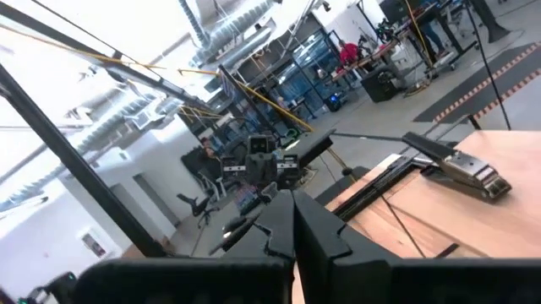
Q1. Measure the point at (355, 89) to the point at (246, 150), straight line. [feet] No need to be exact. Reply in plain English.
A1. Roughly 19 feet in a straight line.

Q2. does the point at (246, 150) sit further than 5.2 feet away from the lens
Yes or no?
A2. No.

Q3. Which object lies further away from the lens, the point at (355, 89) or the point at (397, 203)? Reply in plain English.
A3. Looks like the point at (355, 89).

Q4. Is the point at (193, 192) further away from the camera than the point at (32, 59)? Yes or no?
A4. Yes.

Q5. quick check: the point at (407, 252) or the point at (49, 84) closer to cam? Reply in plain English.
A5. Should be the point at (407, 252).

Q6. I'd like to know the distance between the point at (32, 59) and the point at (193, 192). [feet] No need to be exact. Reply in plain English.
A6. That's roughly 10 feet.

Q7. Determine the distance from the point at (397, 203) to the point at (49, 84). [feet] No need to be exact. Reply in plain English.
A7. Roughly 14 feet in a straight line.

